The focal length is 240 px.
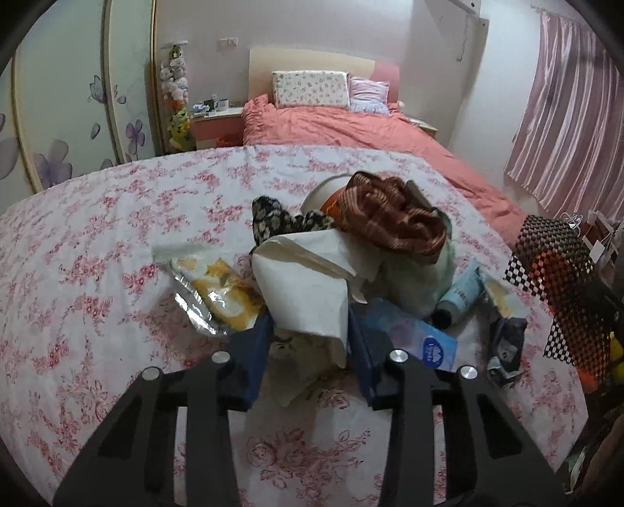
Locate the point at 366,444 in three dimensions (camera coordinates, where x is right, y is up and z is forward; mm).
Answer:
(34, -115, 109)

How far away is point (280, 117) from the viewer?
1.425 metres

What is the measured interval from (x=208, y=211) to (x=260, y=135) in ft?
3.790

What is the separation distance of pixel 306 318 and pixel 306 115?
177.0cm

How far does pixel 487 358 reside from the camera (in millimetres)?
151

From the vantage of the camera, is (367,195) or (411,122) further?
(411,122)

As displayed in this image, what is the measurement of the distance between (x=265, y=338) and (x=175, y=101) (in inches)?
89.26

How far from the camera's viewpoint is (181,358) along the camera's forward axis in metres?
0.135

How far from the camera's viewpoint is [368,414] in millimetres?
124

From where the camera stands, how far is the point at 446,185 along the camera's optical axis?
1.231 ft

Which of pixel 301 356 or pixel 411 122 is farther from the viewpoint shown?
pixel 411 122

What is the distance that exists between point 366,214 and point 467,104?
3408 mm

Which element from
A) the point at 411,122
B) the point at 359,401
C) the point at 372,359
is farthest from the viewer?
the point at 411,122

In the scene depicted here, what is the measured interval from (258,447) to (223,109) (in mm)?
2232

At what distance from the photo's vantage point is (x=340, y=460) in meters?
0.102

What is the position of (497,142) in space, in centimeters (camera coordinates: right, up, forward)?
(217.5, 130.7, 192.5)

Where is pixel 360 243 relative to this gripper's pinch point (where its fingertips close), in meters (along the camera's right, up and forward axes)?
(0.031, 0.042, 0.015)

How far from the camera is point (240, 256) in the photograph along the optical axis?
0.675 feet

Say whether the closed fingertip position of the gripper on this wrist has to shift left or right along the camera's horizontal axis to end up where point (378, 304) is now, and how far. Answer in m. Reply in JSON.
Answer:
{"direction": "right", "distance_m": 0.047}

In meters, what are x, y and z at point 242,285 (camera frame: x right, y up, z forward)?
(-0.050, -0.023, 0.171)

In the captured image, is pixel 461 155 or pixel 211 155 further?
pixel 461 155

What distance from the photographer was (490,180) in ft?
7.163

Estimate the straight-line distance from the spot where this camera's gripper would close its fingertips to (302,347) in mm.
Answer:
22

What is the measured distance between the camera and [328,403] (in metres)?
0.128

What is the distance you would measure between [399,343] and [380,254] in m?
0.060

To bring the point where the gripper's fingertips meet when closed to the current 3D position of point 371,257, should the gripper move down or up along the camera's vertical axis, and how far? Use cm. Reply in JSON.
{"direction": "up", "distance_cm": 3.3}

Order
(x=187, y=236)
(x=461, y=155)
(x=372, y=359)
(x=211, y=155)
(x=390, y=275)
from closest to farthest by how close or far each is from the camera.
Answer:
(x=372, y=359) < (x=390, y=275) < (x=187, y=236) < (x=211, y=155) < (x=461, y=155)
